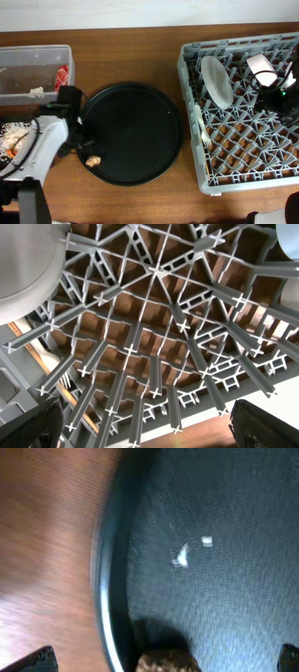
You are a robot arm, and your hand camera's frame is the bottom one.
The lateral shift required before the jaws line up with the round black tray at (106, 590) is 1.4 in left.
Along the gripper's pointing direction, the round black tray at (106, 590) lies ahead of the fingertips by 1.6 in.
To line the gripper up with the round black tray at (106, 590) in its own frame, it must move 0.3 in up.
